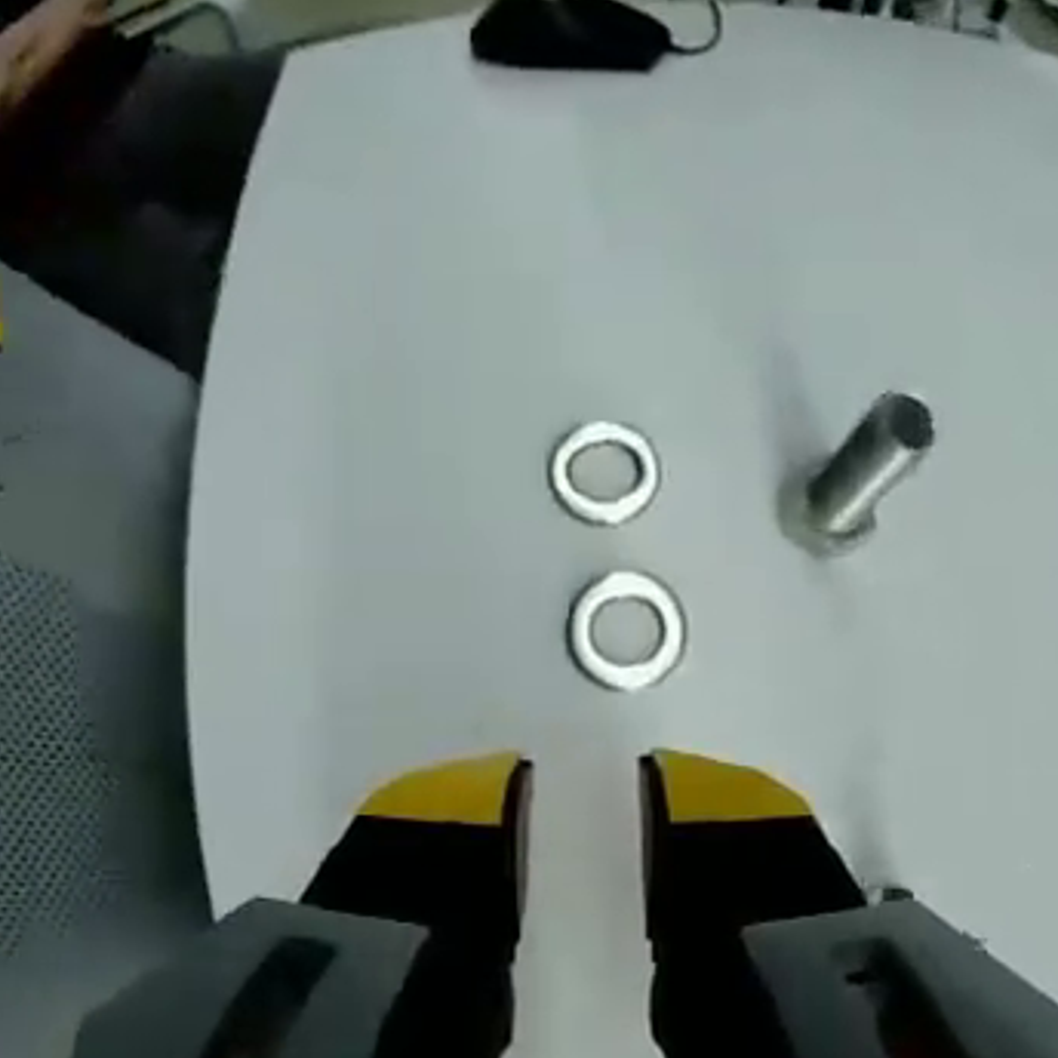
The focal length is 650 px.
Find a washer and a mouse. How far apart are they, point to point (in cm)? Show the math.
Washer: at (619, 585), depth ≈ 19.6 cm
Mouse: at (536, 26), depth ≈ 29.5 cm
Offset in the image plane ≈ 27.7 cm
Depth offset = 29.5 − 19.6 = 9.9 cm
Straight-line distance = √(offset in the image plane² + depth offset²) = √(27.7² + 9.9²) = 29.4 cm
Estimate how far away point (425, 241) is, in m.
0.26
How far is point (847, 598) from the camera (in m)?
0.19
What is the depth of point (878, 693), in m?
0.18
